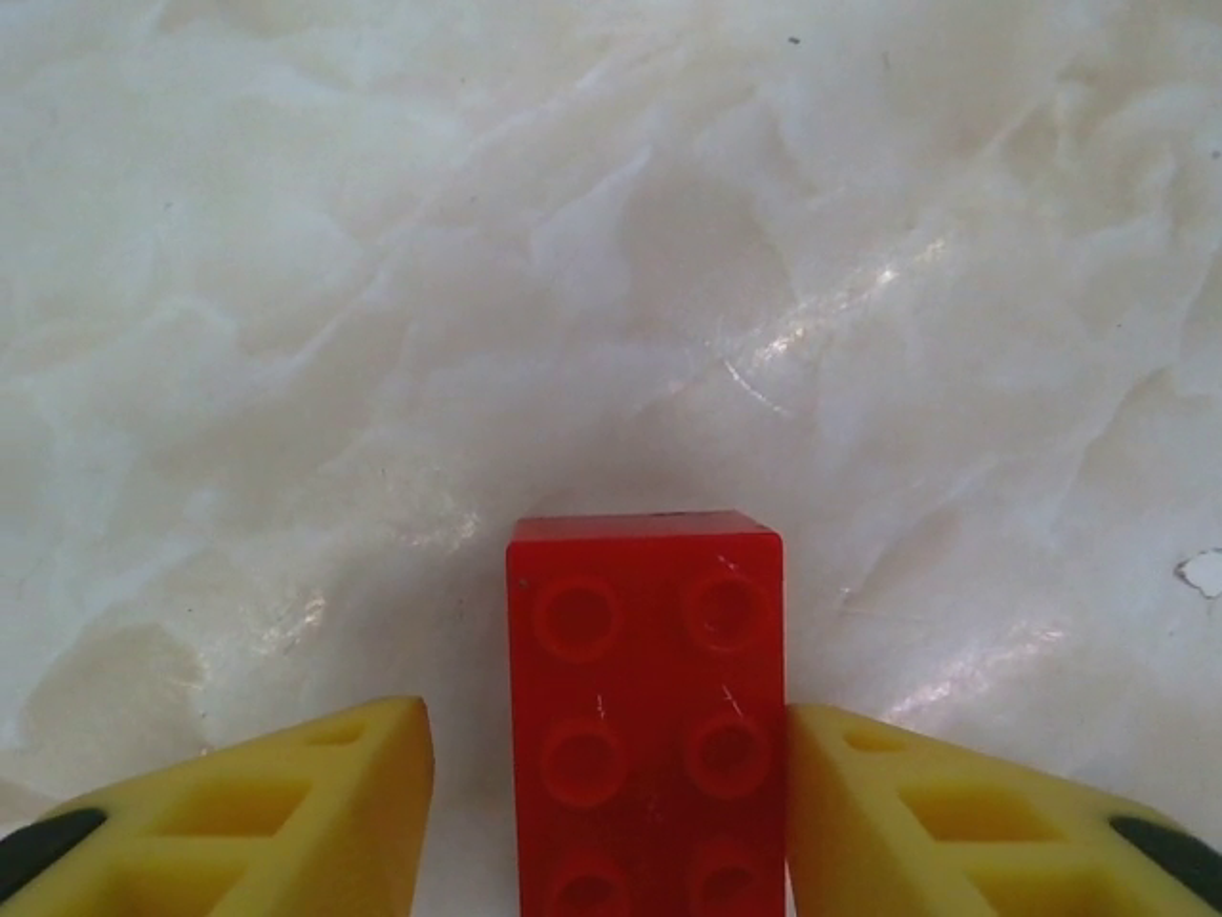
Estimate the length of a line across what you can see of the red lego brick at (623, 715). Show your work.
Physical size ~ 3.1 cm
Edges: (514, 718), (783, 713)
Apparent size = sqrt((783 - 514)**2 + (718 - 713)**2) = 269 px
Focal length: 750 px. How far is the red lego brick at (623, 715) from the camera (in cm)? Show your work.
Distance from the camera = focal length * physical size / apparent size = 750 * 3.1 / 269 = 8.6 cm
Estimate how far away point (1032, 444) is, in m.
0.106
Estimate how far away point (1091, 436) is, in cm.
10.6
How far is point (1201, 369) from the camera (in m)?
0.106
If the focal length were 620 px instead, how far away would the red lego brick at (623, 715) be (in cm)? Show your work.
Distance from the camera = focal length * physical size / apparent size = 620 * 3.1 / 269 = 7.1 cm
